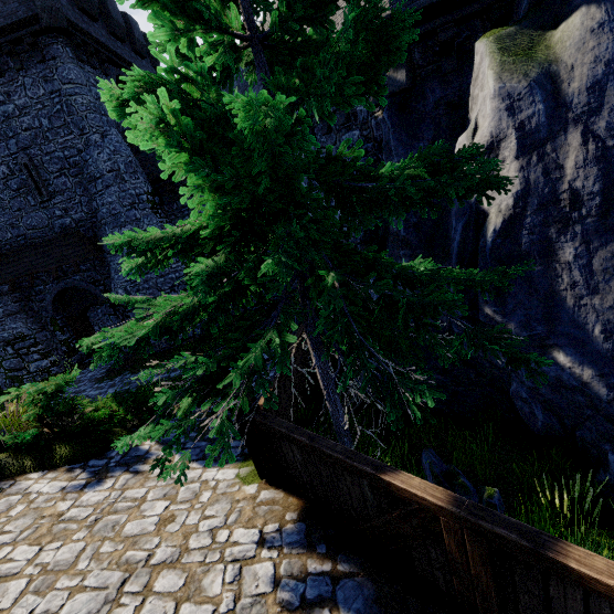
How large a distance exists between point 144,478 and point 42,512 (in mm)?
1350

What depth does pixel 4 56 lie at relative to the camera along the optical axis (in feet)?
50.5

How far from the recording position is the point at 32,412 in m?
6.73

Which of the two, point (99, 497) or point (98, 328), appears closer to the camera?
point (99, 497)

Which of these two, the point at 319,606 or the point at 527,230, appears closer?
the point at 319,606

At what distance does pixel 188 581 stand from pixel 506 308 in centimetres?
600

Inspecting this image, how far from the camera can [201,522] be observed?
14.9 feet

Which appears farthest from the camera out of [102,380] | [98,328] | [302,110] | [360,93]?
[98,328]

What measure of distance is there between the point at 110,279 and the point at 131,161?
585 centimetres

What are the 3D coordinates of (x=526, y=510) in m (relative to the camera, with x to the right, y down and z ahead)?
(3.47, 3.23, 5.41)

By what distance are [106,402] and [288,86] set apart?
755 cm

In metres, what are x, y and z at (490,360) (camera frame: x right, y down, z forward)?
(3.64, 1.07, 6.89)

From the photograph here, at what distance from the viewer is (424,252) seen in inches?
322

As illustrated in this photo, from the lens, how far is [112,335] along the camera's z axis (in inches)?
187

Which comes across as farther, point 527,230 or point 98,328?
point 98,328

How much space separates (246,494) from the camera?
495 cm

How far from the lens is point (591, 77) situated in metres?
5.50

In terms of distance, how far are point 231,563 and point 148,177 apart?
749 inches

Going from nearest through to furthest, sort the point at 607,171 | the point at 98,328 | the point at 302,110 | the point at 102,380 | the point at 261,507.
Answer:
1. the point at 302,110
2. the point at 261,507
3. the point at 607,171
4. the point at 102,380
5. the point at 98,328

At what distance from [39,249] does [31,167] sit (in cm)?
369

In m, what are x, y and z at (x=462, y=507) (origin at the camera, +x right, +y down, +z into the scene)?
(1.19, 1.54, 2.63)

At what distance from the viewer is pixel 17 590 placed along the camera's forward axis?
3.88 m

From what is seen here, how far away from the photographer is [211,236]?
12.4 ft
